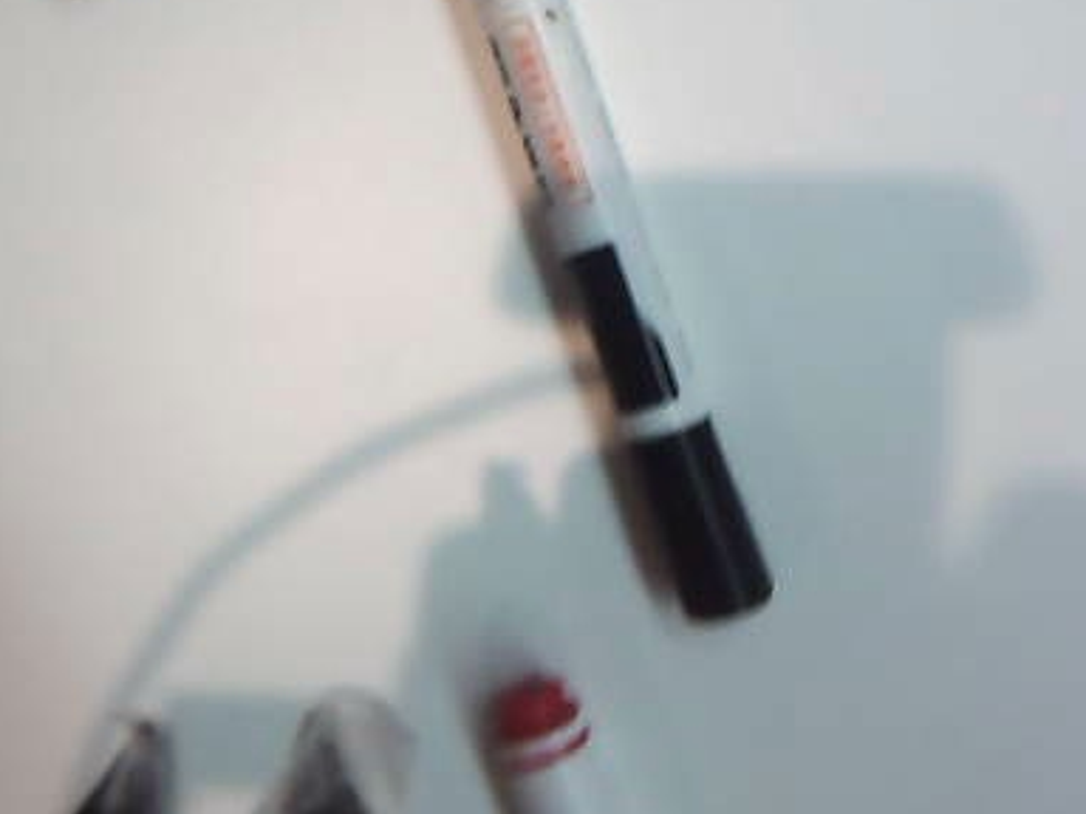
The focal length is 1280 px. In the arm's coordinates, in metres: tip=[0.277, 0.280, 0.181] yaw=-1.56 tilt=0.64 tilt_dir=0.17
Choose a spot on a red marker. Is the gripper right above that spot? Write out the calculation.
Red marker: at (550, 767)
Going straight down, the gripper lands at: (409, 491)
Offset right in the image ≈ 0.027 m
Offset up in the image ≈ -0.044 m
Image right, in the arm's axes = (cos(yaw), sin(yaw)) = (cos(-1.56), sin(-1.56)) = (0.011, -1.000)
Image up, in the arm's axes = (-sin(yaw), cos(yaw)) = (1.000, 0.011)
Move = offset right * image right + offset up * image up = 0.027 * (0.011, -1.000) + (-0.044) * (1.000, 0.011) = (-0.044, -0.027) m
Goal = tip + move = (0.277, 0.280) + (-0.044, -0.027) = (0.233, 0.253) m
Distance to move = sqrt((-0.044)^2 + (-0.027)^2) = 0.052 m
Lined up (within 0.02 m)? 0.052 >= 0.02, so no
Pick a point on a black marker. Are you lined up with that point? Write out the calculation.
Black marker: at (592, 207)
Going straight down, the gripper lands at: (409, 491)
Offset right in the image ≈ 0.033 m
Offset up in the image ≈ 0.052 m
Image right, in the arm's axes = (cos(yaw), sin(yaw)) = (cos(-1.56), sin(-1.56)) = (0.011, -1.000)
Image up, in the arm's axes = (-sin(yaw), cos(yaw)) = (1.000, 0.011)
Move = offset right * image right + offset up * image up = 0.033 * (0.011, -1.000) + 0.052 * (1.000, 0.011) = (0.052, -0.032) m
Goal = tip + move = (0.277, 0.280) + (0.052, -0.032) = (0.329, 0.248) m
Distance to move = sqrt(0.052^2 + (-0.032)^2) = 0.061 m
Lined up (within 0.02 m)? 0.061 >= 0.02, so no
